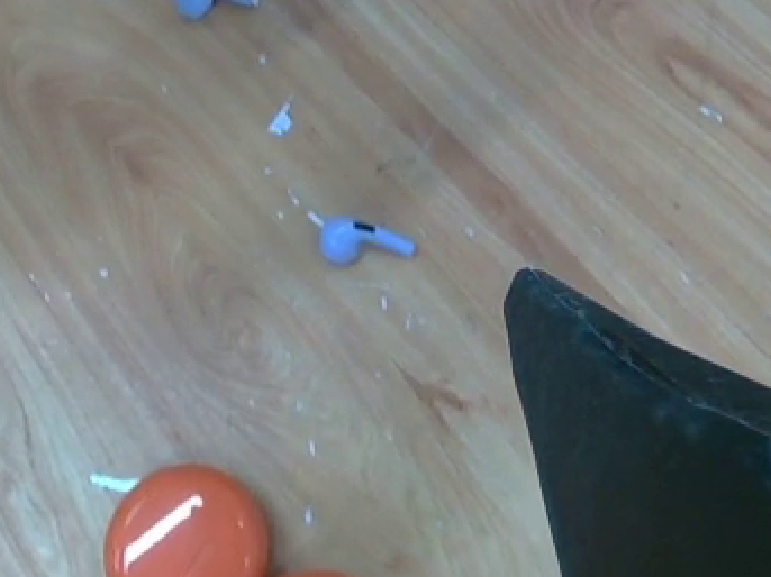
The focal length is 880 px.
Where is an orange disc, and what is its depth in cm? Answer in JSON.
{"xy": [187, 542], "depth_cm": 25.7}
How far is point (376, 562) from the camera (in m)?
0.272
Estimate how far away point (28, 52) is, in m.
0.352
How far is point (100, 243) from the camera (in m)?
0.318
